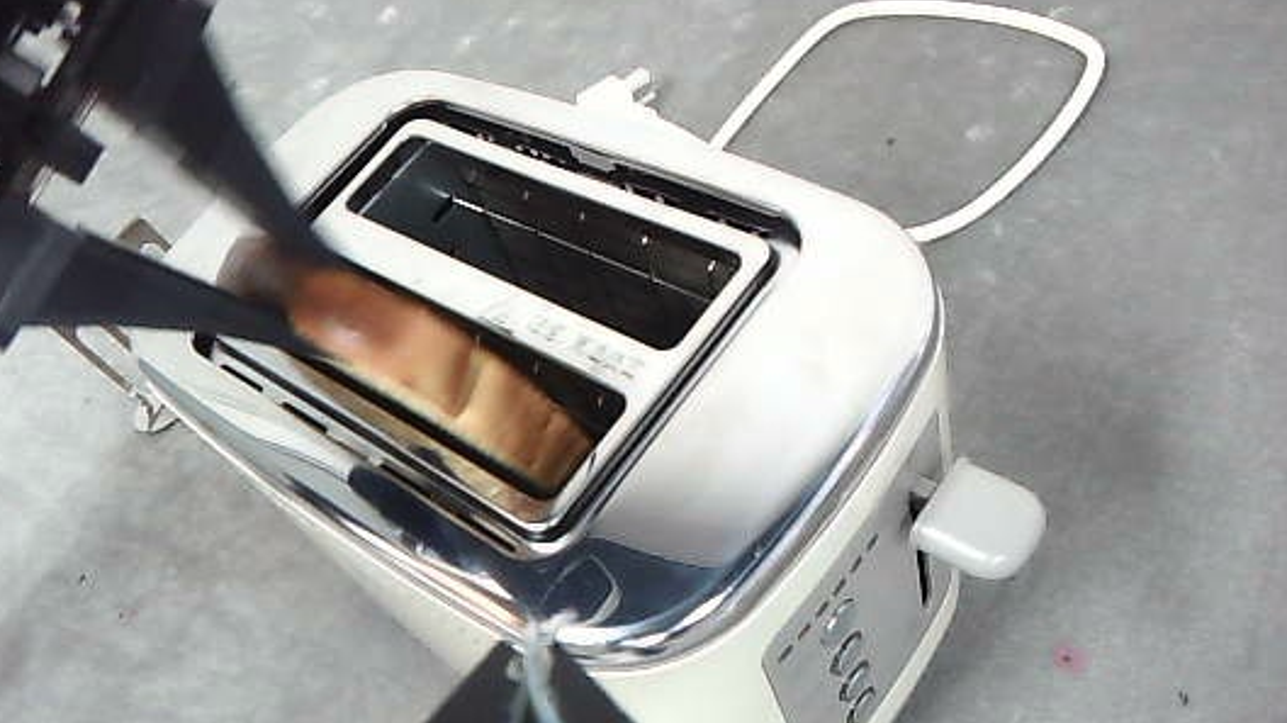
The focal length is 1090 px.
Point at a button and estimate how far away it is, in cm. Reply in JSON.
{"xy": [981, 524], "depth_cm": 28.6}
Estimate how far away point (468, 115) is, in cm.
37.1
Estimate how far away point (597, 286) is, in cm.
37.2
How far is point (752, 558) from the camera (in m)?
0.253
